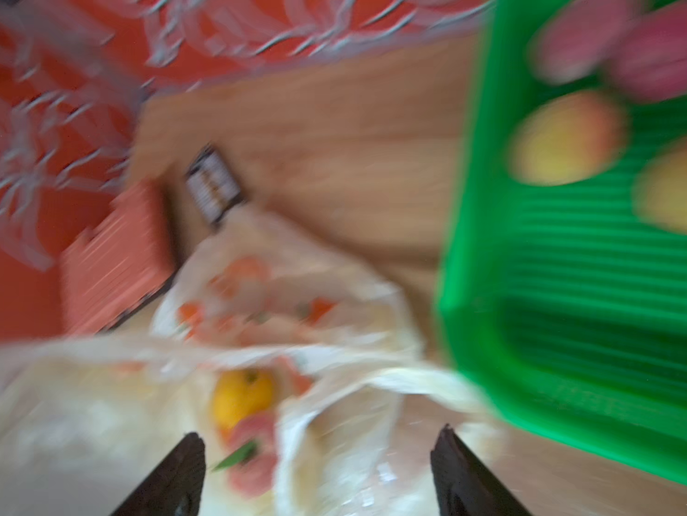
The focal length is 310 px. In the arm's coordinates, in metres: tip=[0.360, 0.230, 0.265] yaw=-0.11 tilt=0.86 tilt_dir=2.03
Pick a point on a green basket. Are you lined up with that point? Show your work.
Green basket: at (612, 340)
Where the gripper would land, going straight down: (459, 380)
Error right in the image ≈ 0.119 m
Error up in the image ≈ 0.035 m
Image right, in the arm's axes = (cos(yaw), sin(yaw)) = (cos(-0.11), sin(-0.11)) = (0.994, -0.110)
Image up, in the arm's axes = (-sin(yaw), cos(yaw)) = (0.110, 0.994)
Move = error right × image right + error up × image up = 0.119 × (0.994, -0.110) + 0.035 × (0.110, 0.994) = (0.122, 0.022) m
Target = tip + move = (0.360, 0.230) + (0.122, 0.022) = (0.482, 0.252) m
Length of the move = √(0.122² + 0.022²) = 0.124 m
Lined up (within 0.02 m)? 0.124 ≥ 0.02, so no
